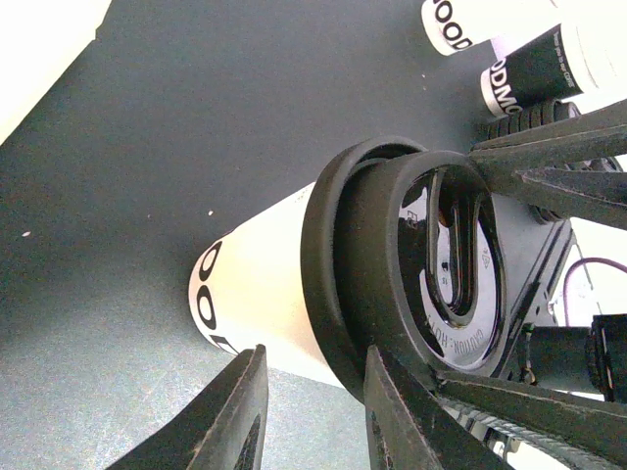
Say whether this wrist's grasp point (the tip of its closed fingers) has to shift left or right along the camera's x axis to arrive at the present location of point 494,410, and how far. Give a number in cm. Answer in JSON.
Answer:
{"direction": "right", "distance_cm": 3.9}

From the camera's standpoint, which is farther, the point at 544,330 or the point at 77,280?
the point at 544,330

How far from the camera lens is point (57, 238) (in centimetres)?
15.3

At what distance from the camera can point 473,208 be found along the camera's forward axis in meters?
0.125

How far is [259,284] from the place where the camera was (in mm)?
130

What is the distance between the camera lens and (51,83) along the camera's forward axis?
155 mm

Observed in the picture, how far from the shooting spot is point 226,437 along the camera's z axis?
57 mm

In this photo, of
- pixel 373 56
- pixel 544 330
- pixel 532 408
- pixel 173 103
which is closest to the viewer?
pixel 532 408

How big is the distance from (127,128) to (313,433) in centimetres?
18.9

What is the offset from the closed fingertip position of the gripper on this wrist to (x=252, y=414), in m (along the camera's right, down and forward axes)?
(-0.013, 0.001, -0.021)

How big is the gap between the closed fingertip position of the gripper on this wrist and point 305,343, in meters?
0.018

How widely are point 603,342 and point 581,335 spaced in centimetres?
2.2

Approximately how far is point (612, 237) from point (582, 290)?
9.7 centimetres

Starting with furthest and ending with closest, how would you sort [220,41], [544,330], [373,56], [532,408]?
1. [544,330]
2. [373,56]
3. [220,41]
4. [532,408]

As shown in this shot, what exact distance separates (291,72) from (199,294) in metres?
0.164

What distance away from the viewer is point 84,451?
14.7 centimetres

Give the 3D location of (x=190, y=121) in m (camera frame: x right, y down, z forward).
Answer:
(-0.065, -0.061, 0.200)

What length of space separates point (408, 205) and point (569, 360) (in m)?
0.346

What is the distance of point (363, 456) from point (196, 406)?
0.213 m

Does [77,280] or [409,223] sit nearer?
[409,223]

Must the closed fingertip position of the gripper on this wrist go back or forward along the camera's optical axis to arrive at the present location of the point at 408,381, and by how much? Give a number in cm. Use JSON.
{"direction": "back", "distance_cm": 2.2}

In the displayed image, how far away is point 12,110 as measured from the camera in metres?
0.136

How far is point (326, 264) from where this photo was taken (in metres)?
0.093

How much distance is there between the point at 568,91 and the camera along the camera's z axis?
411mm

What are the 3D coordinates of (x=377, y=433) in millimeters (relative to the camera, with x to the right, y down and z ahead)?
(13, 40, 79)

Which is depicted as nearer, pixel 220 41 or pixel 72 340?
pixel 72 340

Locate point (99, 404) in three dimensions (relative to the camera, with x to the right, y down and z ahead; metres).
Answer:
(-0.086, 0.067, 0.152)
